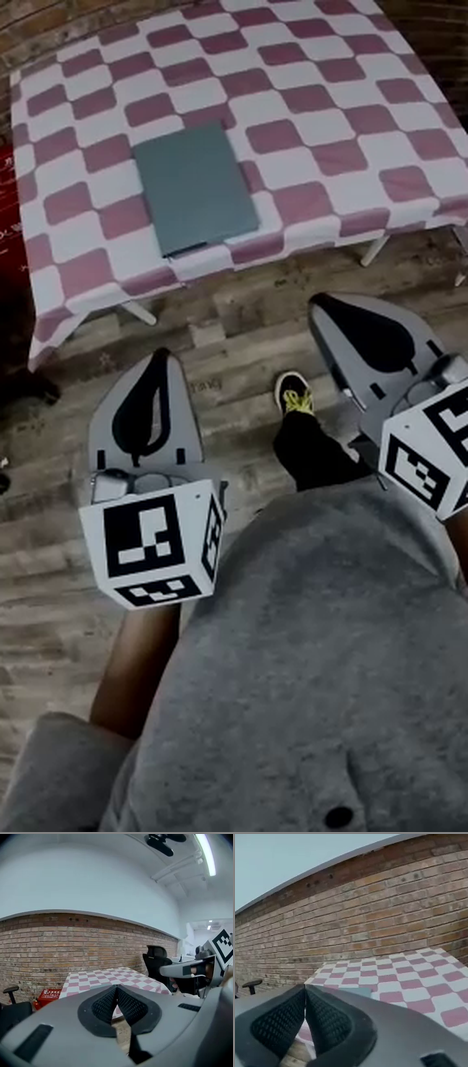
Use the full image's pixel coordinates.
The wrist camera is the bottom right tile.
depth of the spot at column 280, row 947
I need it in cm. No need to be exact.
about 103 cm
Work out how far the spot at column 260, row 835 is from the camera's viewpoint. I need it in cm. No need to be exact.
about 57 cm
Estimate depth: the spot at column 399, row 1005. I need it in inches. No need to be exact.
about 17 in
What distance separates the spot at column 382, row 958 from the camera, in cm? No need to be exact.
about 84 cm
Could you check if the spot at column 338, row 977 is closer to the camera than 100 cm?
yes
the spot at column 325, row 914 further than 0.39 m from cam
yes
